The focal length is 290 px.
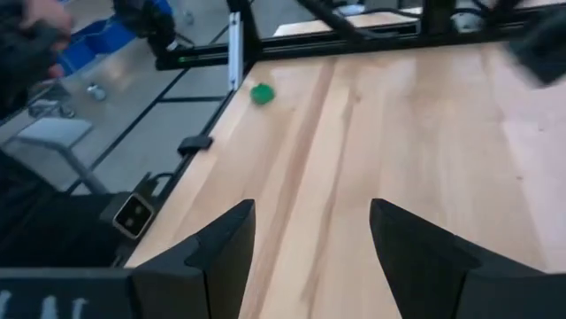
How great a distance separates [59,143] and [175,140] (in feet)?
4.094

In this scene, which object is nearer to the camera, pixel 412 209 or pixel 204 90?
pixel 412 209

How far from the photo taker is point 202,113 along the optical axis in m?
2.132

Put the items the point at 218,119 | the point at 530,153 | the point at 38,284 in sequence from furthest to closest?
the point at 218,119
the point at 530,153
the point at 38,284

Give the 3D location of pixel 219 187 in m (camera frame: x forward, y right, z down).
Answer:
(0.387, -0.085, 0.035)

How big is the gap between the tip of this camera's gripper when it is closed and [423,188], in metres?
0.247

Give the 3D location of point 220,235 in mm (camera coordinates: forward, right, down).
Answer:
(74, -16, 19)

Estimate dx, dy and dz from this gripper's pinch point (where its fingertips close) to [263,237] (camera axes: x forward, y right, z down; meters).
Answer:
(0.208, -0.032, 0.066)

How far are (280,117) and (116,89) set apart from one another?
2.974 m

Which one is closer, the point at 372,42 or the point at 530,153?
the point at 530,153

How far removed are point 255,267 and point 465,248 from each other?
256 mm

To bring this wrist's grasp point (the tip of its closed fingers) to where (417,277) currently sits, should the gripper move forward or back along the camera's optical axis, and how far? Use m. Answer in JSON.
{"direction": "back", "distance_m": 0.035}

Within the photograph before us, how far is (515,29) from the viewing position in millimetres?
450

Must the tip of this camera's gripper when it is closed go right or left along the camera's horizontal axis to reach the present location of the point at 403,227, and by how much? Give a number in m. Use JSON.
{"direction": "right", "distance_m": 0.023}

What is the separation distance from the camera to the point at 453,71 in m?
0.440

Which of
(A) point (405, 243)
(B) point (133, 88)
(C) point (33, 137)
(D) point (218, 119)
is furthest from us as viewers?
(B) point (133, 88)

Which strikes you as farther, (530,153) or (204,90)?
(204,90)

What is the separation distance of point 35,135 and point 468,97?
1035 millimetres

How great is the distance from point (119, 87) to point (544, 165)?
3.311 metres

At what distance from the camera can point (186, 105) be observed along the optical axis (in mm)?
2284

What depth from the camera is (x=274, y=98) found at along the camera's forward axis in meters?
0.507

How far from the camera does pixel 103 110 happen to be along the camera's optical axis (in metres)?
2.595

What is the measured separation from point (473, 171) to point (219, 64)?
556mm

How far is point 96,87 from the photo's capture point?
8.890ft

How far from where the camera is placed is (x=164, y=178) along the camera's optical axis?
1.399ft

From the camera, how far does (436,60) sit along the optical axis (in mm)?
469

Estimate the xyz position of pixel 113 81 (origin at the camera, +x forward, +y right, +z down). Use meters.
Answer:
(2.993, -1.786, -0.838)
